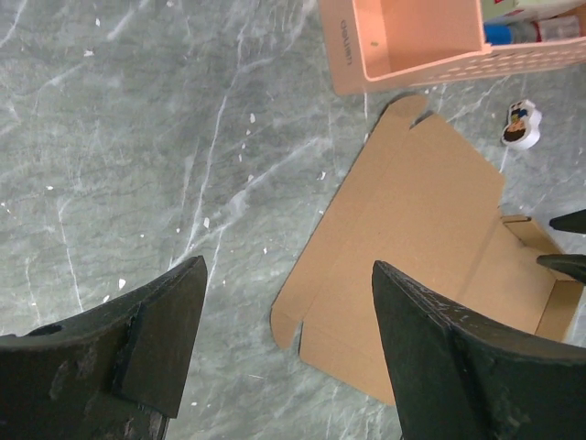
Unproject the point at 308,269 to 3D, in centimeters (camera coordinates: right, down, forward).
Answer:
(1.3, 3.8, 28.8)

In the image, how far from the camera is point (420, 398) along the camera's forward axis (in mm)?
95

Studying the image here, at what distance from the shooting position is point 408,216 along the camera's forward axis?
1.077 feet

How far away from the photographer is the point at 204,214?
251mm

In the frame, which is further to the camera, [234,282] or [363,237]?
[363,237]

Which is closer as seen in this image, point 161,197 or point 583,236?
point 161,197

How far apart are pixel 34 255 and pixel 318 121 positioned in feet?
0.699

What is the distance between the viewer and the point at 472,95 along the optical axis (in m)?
0.354

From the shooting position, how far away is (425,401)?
0.093 meters

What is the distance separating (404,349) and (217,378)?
0.193m

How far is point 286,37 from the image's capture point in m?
0.268

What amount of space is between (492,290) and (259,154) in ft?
0.964

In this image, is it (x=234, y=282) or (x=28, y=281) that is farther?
(x=234, y=282)

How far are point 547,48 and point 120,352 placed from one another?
34.5 centimetres

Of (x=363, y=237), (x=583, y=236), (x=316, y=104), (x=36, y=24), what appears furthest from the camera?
(x=583, y=236)

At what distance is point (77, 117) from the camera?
215mm

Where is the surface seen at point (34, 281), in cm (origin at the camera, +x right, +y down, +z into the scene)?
(-15.4, 3.5, 21.1)

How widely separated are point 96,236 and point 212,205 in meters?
0.076

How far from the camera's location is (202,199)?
250mm

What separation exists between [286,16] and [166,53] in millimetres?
96

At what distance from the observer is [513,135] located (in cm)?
36.3

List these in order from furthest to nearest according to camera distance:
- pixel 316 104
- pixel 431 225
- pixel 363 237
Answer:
pixel 431 225
pixel 363 237
pixel 316 104

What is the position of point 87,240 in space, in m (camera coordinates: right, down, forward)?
(-0.127, 0.011, 0.222)
